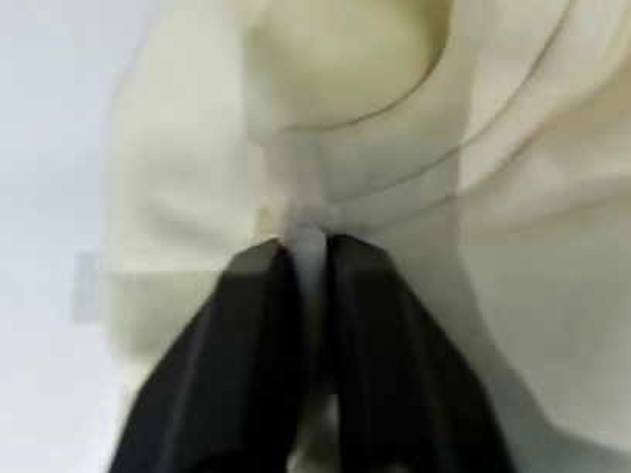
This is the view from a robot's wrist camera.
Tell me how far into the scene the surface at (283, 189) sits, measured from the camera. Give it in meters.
~0.096 m.
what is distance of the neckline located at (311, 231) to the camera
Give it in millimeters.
~93 mm.
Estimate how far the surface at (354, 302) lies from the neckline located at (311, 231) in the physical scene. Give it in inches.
~1.0 in.
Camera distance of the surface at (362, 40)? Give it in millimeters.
~94 mm.
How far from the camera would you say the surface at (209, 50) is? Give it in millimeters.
~102 mm.
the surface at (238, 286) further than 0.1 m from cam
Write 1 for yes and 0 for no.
0
